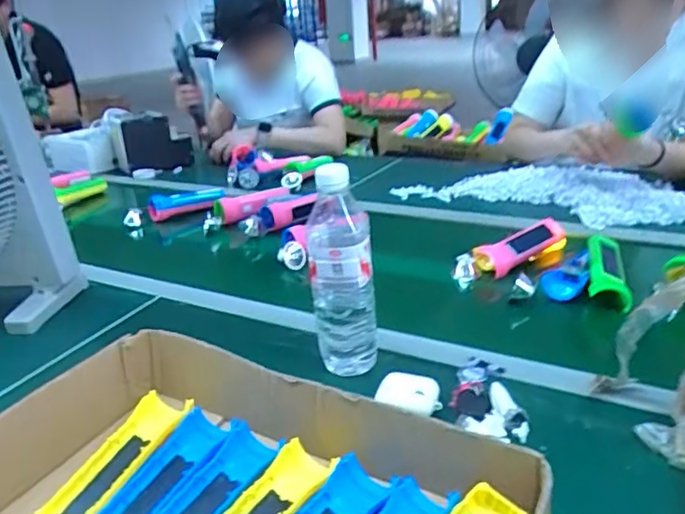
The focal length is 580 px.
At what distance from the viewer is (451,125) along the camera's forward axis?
2.26 meters

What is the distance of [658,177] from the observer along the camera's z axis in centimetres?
122.2

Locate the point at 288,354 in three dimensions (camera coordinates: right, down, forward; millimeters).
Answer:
(-67, 121, 712)

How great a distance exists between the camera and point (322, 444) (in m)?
0.52

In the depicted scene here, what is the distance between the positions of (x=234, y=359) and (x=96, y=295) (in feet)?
1.49

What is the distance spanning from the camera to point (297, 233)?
1.00 metres

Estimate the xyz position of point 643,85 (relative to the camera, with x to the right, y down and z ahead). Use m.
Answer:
(0.575, -0.329, 1.098)

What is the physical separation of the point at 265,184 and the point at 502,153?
70.9cm

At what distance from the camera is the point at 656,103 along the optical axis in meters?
1.04

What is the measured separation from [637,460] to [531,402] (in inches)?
4.18

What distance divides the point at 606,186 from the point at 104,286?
3.215ft

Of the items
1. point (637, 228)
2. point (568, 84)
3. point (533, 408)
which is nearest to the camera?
point (533, 408)

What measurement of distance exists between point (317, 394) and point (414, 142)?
1.75m

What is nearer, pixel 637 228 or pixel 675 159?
pixel 637 228

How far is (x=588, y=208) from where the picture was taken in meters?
1.09

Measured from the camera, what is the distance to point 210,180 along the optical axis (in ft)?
5.09

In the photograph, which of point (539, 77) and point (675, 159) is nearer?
point (675, 159)

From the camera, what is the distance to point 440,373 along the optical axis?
0.62 meters

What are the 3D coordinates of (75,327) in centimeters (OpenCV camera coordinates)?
(-39.1, 10.4, 84.3)

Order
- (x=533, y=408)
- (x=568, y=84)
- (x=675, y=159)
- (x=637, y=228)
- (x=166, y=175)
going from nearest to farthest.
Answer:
(x=533, y=408) < (x=637, y=228) < (x=675, y=159) < (x=568, y=84) < (x=166, y=175)

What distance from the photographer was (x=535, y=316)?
0.80 m

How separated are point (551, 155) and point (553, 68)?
0.715 ft

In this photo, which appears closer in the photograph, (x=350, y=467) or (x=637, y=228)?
(x=350, y=467)
